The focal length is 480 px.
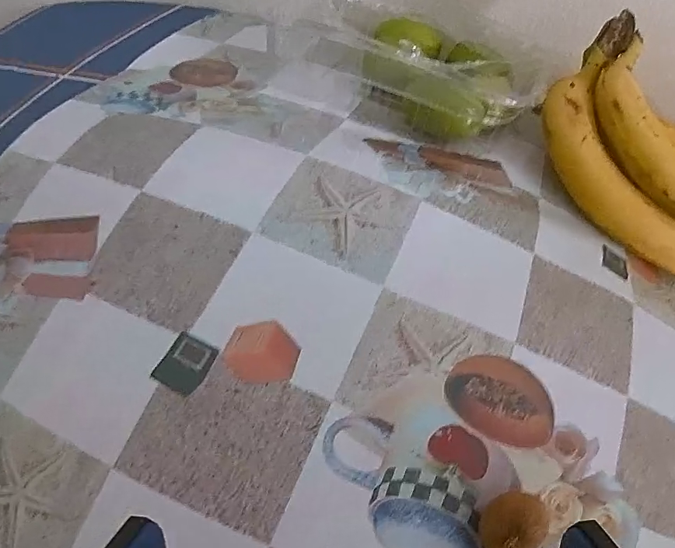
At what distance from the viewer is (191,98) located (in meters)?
0.296

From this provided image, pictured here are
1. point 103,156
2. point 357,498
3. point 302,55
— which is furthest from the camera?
point 302,55

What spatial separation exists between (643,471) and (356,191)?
200 millimetres

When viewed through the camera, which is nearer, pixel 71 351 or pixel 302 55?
pixel 71 351

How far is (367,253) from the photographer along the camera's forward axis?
227 mm

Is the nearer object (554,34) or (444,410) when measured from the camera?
(444,410)

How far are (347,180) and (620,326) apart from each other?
0.543 feet

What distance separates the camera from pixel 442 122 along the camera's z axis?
279mm

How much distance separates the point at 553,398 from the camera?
7.63 inches

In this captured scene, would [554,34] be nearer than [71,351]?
No

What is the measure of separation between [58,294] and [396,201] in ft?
0.568

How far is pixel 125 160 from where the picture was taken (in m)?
0.244

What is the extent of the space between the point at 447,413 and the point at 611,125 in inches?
8.24

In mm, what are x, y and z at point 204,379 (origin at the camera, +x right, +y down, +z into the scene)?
(-52, 40, 180)

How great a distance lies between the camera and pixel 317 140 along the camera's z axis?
0.274m

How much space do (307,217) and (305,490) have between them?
0.425 feet

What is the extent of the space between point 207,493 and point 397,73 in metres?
0.235

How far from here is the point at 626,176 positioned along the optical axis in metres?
0.262

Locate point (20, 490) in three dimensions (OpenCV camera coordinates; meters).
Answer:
(-0.125, 0.075, 0.141)

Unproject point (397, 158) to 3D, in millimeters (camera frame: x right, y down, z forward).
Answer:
(34, -69, 276)

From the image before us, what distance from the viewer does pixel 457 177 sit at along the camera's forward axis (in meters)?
0.274

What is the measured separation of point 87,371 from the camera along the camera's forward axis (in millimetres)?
175

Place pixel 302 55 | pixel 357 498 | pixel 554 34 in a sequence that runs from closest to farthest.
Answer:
pixel 357 498 < pixel 302 55 < pixel 554 34
